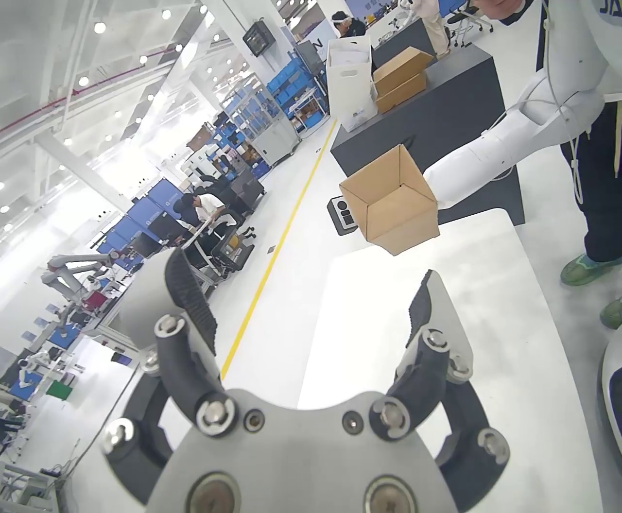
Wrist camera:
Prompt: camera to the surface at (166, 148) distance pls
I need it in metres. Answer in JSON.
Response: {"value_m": 7.03}

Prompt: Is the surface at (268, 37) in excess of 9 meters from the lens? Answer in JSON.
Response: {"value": false}

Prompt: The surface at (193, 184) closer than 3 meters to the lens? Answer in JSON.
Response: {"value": false}

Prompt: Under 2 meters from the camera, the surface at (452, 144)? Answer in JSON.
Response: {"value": true}

